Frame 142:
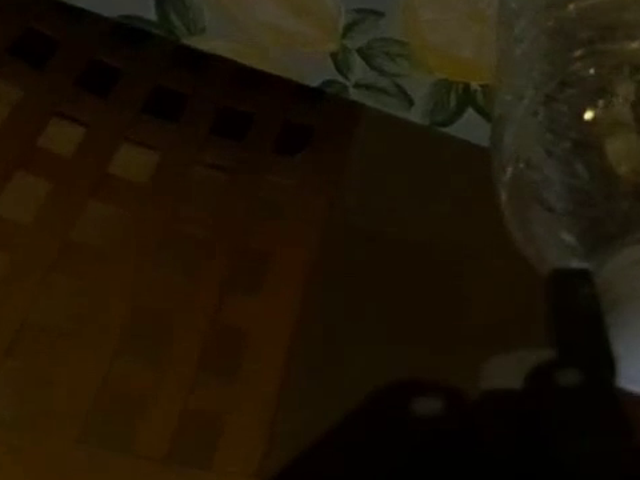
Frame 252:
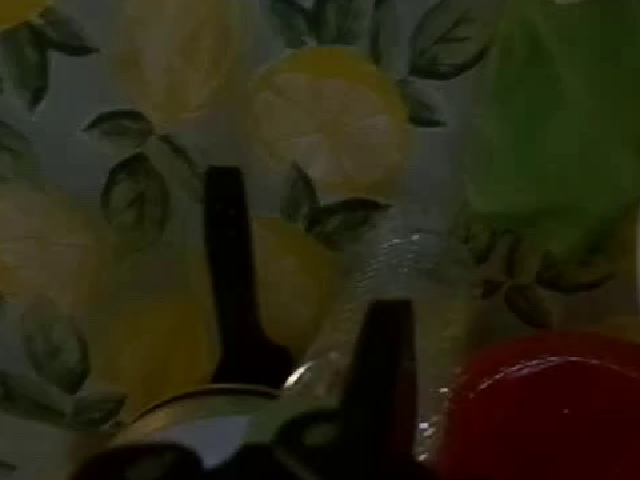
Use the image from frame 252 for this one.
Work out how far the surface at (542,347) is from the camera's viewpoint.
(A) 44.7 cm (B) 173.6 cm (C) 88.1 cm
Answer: A
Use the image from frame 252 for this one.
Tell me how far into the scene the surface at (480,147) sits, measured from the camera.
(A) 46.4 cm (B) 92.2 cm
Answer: A
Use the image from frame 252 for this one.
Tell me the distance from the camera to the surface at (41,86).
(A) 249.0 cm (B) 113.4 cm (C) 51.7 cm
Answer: C
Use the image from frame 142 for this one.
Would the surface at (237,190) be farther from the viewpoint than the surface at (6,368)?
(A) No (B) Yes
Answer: B
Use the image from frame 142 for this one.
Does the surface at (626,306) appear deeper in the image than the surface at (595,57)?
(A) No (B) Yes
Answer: A
